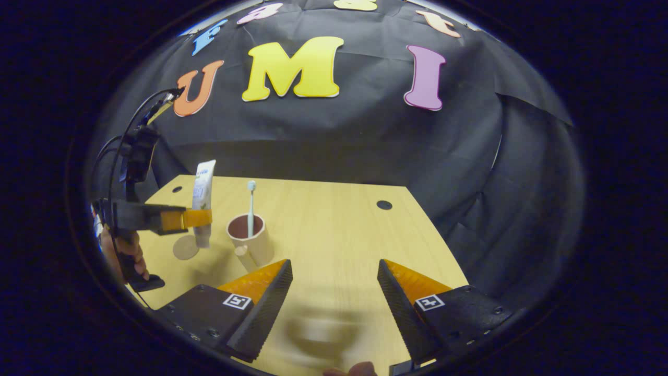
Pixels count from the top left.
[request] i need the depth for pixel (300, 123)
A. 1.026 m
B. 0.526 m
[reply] B. 0.526 m
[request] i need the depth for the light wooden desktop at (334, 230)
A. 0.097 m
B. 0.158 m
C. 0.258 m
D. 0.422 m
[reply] D. 0.422 m
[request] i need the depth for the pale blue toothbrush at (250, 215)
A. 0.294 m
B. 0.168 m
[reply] A. 0.294 m
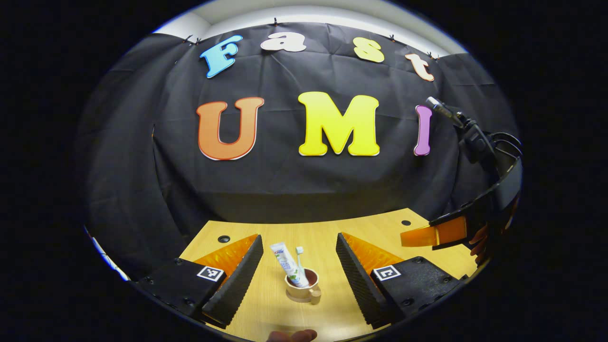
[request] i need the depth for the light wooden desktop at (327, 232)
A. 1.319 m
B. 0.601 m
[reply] B. 0.601 m
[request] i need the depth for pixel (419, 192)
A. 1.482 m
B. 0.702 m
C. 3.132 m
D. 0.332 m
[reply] B. 0.702 m
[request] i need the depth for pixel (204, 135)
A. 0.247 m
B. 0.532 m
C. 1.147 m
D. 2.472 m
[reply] B. 0.532 m
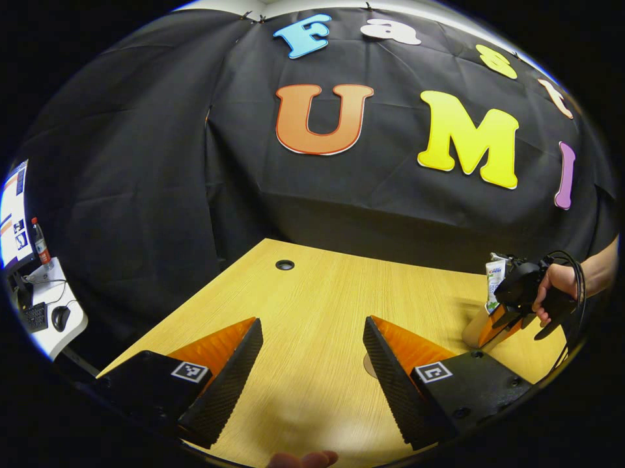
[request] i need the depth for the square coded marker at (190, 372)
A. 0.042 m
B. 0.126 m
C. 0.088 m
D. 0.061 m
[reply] D. 0.061 m
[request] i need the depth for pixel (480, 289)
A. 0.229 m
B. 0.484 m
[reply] B. 0.484 m
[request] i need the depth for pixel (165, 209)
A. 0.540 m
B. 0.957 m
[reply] A. 0.540 m
